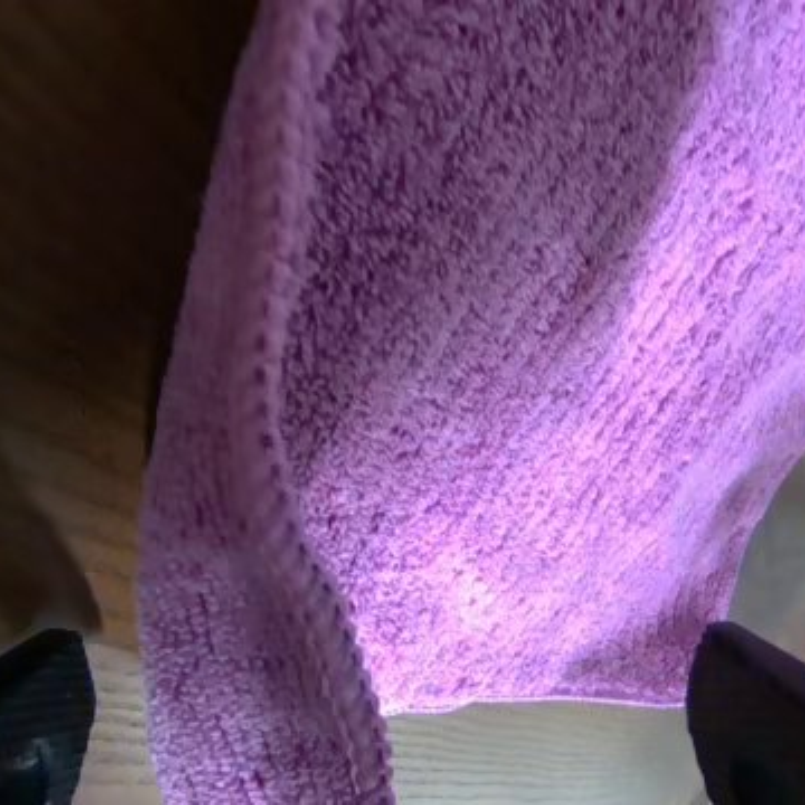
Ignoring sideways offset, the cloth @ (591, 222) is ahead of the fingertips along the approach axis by 6 cm.
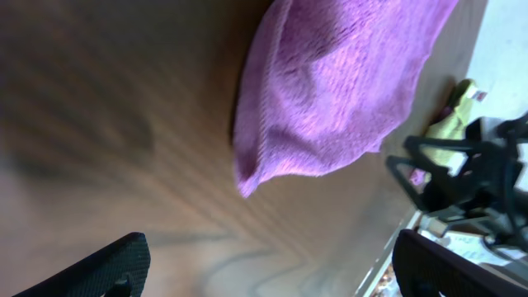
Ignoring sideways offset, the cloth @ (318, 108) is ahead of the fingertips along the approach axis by 13 cm.
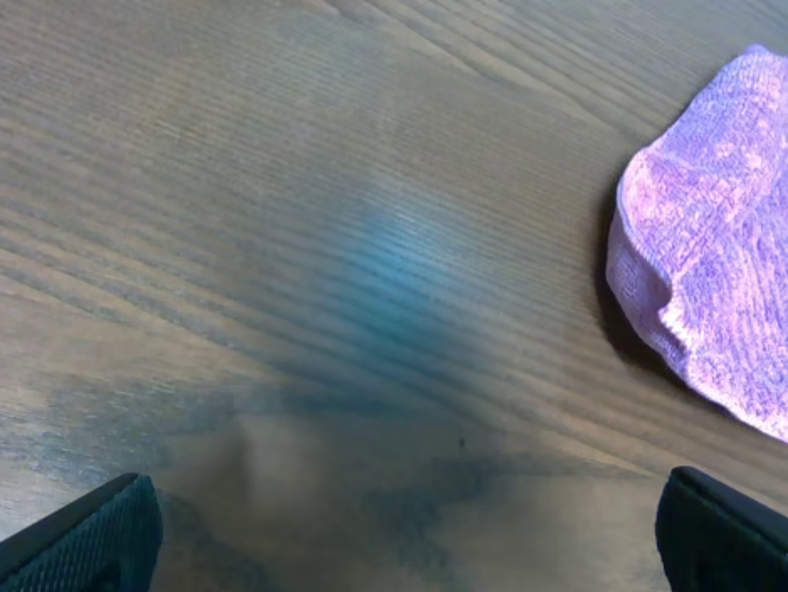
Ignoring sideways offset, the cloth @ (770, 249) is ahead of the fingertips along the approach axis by 19 cm.
